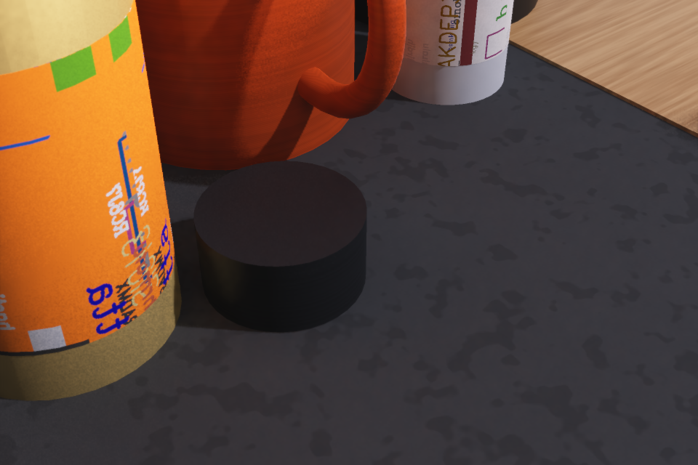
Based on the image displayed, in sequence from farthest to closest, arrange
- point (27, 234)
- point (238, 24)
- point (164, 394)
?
1. point (238, 24)
2. point (164, 394)
3. point (27, 234)

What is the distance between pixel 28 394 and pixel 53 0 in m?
0.095

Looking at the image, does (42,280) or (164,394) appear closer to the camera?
(42,280)

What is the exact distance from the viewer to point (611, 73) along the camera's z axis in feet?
1.070

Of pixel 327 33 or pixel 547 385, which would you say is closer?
pixel 547 385

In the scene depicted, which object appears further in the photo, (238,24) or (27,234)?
(238,24)

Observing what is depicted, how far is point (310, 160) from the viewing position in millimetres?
285

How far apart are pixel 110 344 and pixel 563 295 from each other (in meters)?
0.115

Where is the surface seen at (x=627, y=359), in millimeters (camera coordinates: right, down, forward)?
(67, 31, 220)

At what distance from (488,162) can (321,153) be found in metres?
0.053

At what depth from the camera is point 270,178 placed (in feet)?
0.788

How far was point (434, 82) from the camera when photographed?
0.307 metres

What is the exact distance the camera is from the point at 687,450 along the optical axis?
0.651ft

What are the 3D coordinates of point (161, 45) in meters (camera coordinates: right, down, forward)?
(-0.053, -0.053, 0.257)

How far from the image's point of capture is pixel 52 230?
182 millimetres

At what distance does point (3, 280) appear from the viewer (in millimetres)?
186

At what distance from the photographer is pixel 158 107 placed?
0.271m

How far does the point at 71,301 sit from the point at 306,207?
0.064 meters

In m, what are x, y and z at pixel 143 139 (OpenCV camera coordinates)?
(-0.044, -0.020, 0.193)

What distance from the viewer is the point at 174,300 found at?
0.226m

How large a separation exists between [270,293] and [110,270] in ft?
0.131

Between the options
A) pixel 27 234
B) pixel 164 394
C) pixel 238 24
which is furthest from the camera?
pixel 238 24
